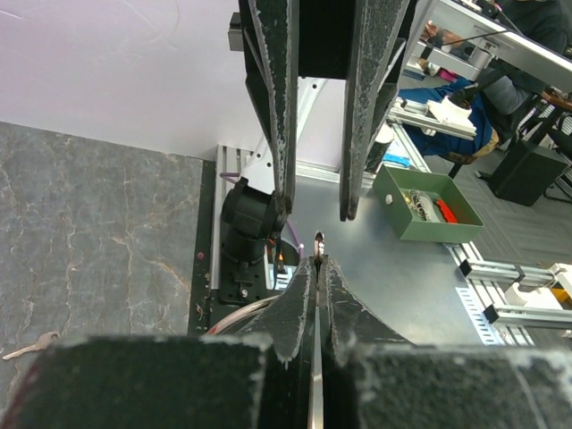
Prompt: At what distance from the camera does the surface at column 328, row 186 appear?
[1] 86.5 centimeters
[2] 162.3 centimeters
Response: 1

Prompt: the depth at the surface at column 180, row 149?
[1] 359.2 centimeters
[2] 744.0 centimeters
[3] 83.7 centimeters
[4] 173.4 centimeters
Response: 3

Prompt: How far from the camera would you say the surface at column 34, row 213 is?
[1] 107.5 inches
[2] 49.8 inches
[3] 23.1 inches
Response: 3

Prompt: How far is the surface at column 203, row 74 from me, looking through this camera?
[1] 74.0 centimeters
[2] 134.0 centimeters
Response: 1

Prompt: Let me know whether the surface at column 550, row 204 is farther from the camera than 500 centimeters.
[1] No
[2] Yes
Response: 1

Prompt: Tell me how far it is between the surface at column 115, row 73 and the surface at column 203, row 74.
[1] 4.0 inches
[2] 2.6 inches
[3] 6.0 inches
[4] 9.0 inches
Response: 3

